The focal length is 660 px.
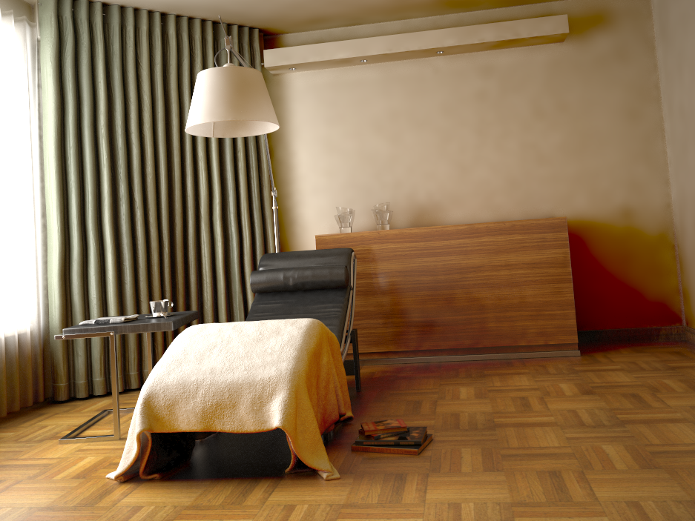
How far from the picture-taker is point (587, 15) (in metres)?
4.57

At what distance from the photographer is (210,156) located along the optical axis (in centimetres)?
456

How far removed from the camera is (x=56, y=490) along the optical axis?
2.49 metres

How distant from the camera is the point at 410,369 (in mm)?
4235

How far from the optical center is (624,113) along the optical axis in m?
4.56

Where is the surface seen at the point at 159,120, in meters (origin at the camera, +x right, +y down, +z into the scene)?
(-1.26, -0.93, 4.31)

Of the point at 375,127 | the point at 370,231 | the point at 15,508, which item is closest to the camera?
the point at 15,508

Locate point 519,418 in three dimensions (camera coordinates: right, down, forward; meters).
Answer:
(0.76, 0.69, 2.97)

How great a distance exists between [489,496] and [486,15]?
12.0 feet

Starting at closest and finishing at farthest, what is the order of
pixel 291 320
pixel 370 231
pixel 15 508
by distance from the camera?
1. pixel 15 508
2. pixel 291 320
3. pixel 370 231

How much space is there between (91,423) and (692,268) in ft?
12.3

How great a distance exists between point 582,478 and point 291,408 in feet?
3.28

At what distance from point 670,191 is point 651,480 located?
9.66ft

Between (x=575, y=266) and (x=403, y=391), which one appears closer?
(x=403, y=391)

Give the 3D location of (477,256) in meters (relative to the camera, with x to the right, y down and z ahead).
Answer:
(0.86, -0.03, 4.33)

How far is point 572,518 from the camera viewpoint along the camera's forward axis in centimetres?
193

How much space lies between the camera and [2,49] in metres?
3.63

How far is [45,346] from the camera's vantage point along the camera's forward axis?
13.0 feet

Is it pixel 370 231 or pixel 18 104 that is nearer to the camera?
pixel 18 104

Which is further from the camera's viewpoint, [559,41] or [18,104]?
[559,41]

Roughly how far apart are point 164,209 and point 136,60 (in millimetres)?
1016

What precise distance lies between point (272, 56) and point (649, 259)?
3054 mm

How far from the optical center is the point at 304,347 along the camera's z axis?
2604 mm
